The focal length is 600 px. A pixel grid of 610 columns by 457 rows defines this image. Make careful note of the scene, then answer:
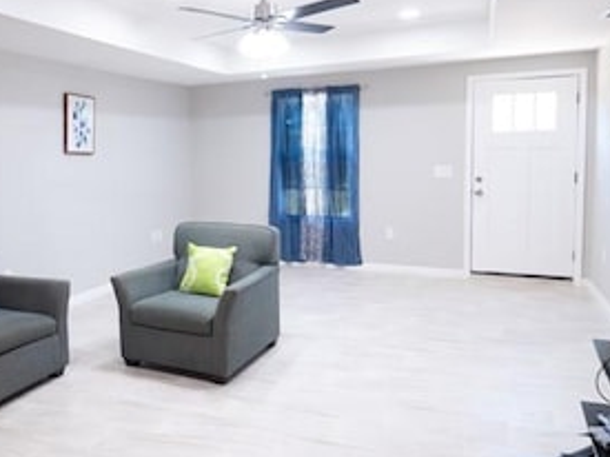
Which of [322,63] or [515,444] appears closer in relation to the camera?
[515,444]

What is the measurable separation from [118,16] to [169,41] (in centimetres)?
79

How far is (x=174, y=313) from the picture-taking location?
3.67 meters

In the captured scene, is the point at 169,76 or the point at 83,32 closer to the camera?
the point at 83,32

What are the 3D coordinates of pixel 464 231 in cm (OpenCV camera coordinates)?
(160, 2, 704)

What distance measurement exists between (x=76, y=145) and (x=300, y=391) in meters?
3.13

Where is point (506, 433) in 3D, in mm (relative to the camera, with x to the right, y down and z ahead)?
(929, 1000, 3306)

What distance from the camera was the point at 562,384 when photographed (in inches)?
158

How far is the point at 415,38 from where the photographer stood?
618 centimetres

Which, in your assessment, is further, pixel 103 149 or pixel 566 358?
pixel 103 149

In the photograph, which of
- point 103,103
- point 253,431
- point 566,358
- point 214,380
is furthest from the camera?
point 103,103

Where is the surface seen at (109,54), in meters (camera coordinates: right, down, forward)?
(-1.67, -1.49, 4.85)

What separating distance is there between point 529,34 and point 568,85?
1479 millimetres

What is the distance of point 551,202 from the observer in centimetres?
689

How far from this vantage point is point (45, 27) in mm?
3790

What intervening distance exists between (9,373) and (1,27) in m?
2.26

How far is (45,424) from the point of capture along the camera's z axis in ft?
9.70

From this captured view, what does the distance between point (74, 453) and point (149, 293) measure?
4.67 ft

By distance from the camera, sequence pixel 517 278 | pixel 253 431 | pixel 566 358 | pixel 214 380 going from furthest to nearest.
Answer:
1. pixel 517 278
2. pixel 566 358
3. pixel 214 380
4. pixel 253 431

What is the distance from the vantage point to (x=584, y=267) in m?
6.84

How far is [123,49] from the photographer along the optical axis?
15.6ft

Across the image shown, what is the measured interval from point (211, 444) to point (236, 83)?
17.7 ft

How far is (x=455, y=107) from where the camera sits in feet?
22.8
